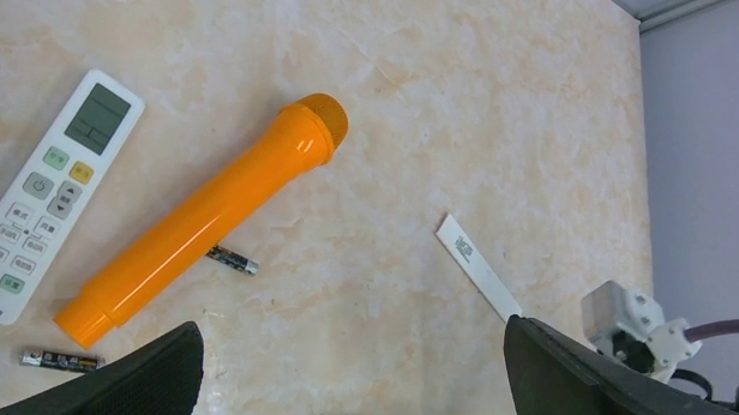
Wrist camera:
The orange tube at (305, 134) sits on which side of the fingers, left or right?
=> Left.
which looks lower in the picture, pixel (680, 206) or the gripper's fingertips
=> The gripper's fingertips.
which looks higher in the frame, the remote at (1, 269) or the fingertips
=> The remote at (1, 269).
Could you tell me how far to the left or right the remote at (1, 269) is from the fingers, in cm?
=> Left by 18.3 centimetres.
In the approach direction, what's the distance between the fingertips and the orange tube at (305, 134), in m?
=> 0.214 metres.
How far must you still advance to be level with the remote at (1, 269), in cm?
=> 8.5 centimetres.
